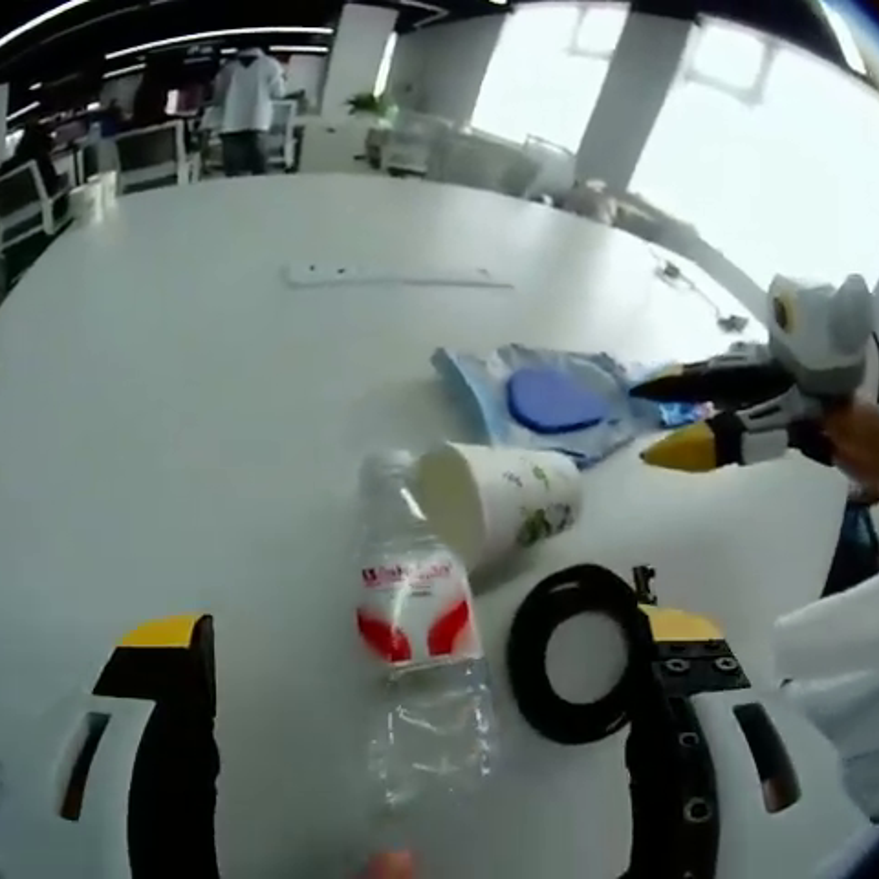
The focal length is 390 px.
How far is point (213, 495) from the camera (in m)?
0.212
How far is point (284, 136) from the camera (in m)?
1.953
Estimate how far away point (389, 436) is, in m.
0.269
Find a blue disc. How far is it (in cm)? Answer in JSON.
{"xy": [548, 401], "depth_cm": 31.1}
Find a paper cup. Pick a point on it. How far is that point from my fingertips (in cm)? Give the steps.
Where the fingertips would meet: at (402, 601), depth: about 12.4 cm
Paper cup: at (491, 499), depth: about 17.2 cm
Forward = object depth - fingertip depth = 17.2 - 12.4 = 4.8 cm
Right of the fingertips: about 3.9 cm
Down from the fingertips: about -2.9 cm
Straight-line distance = sqrt(forward^2 + right^2 + down^2) = sqrt(4.8^2 + 3.9^2 + (-2.9)^2) = 6.8 cm
